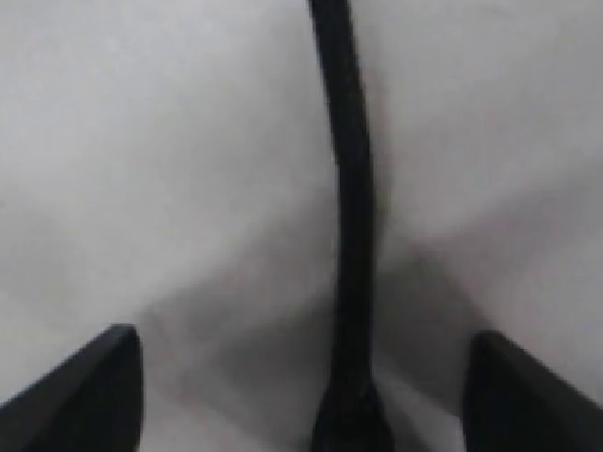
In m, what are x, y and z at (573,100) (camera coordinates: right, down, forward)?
(0.041, -0.019, 0.105)

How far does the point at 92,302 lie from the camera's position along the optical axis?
0.423 feet

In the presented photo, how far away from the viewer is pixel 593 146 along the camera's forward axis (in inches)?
4.22

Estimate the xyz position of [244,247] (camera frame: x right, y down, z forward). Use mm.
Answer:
(-10, 4, 121)

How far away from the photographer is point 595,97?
0.343 feet

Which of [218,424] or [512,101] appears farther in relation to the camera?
[218,424]

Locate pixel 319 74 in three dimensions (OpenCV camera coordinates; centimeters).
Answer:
(0.3, -2.4, 10.8)

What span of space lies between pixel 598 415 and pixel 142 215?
78 millimetres

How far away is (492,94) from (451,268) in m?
0.030

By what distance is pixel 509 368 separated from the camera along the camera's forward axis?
0.337ft

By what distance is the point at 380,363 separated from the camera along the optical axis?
12.5 centimetres

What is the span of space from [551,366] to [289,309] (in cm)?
4.7

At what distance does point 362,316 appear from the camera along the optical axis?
0.397 feet

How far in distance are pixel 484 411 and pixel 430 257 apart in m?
0.026

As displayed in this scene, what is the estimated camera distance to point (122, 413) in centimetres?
10.9

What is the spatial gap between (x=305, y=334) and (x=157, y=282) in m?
0.029

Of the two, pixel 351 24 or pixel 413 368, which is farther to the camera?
pixel 413 368

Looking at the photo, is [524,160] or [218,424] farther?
[218,424]

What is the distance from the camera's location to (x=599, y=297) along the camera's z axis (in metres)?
0.116

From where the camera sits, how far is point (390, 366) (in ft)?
0.411

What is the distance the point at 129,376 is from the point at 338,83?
58 millimetres
